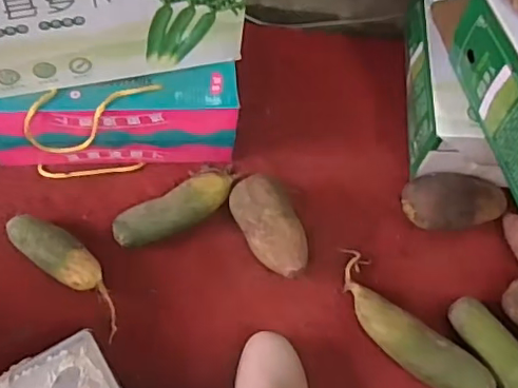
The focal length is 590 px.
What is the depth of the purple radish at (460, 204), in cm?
81.7
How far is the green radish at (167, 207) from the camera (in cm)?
79.8
